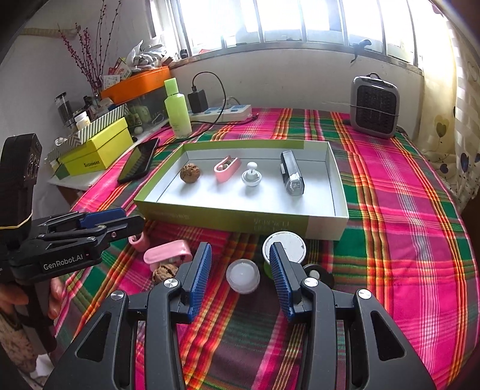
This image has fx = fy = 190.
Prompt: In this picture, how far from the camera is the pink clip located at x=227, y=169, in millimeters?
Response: About 253 millimeters.

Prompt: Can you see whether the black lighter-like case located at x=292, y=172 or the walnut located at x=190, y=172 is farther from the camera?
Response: The walnut.

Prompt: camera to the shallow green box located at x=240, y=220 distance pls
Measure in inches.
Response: 6.8 inches or so.

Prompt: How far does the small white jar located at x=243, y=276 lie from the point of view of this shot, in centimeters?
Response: Somewhere near 13.9 centimeters.

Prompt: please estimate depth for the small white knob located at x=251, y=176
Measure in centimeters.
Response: Its depth is about 23.1 centimeters.

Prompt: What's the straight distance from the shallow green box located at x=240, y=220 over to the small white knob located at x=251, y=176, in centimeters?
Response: It's about 7.7 centimeters.

